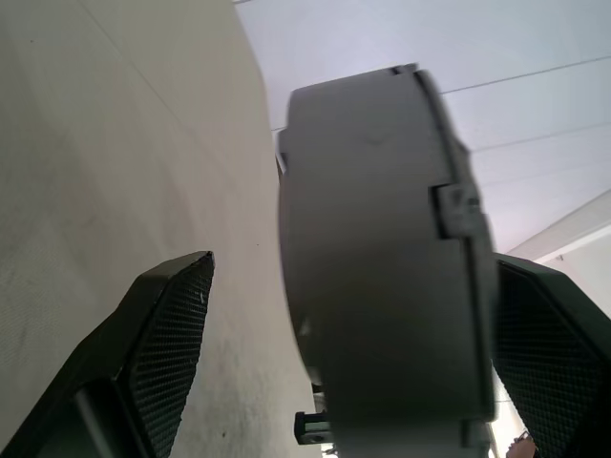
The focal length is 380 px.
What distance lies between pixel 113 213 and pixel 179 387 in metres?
0.134

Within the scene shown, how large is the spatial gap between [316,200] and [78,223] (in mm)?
128

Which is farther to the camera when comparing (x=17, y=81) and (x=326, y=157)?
(x=17, y=81)

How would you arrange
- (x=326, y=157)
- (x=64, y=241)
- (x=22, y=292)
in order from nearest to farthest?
(x=326, y=157) → (x=22, y=292) → (x=64, y=241)

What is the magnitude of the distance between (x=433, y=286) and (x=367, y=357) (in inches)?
0.70

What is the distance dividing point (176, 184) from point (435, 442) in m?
0.243

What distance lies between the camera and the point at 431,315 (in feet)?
0.221

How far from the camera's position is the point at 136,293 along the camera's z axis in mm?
71

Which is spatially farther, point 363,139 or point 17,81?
point 17,81

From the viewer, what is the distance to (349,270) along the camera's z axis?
69mm

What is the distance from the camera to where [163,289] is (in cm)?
7.2

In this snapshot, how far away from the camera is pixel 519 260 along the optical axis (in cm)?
7.9

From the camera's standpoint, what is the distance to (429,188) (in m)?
0.073

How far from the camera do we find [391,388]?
0.217 ft

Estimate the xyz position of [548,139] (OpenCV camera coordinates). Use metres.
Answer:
(0.584, -0.212, 0.896)

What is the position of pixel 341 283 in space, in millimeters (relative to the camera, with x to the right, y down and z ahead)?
(7, 10, 68)

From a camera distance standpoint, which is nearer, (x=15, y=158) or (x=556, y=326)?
(x=556, y=326)

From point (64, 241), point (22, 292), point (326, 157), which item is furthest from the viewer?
point (64, 241)

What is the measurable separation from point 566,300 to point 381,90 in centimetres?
5.8

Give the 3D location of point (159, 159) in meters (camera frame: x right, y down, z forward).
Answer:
(-0.097, -0.046, 0.253)

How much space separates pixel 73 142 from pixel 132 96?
0.080 meters

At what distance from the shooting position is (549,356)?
68mm

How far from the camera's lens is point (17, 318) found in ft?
0.399
